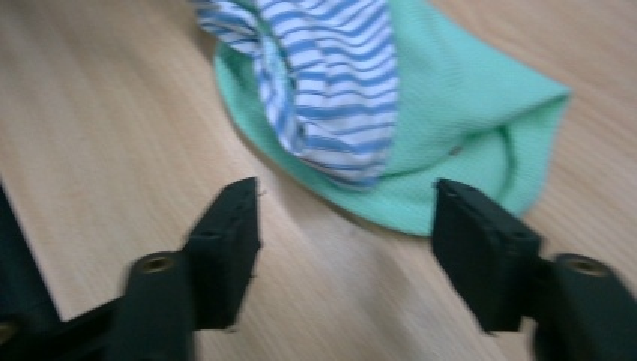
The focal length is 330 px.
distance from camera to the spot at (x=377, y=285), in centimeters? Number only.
12.9
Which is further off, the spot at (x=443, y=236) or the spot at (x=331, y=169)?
spot at (x=331, y=169)
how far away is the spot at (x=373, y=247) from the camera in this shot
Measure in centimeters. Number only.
13.5
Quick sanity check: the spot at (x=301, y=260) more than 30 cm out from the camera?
No
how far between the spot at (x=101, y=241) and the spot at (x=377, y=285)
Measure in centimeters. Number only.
11.4
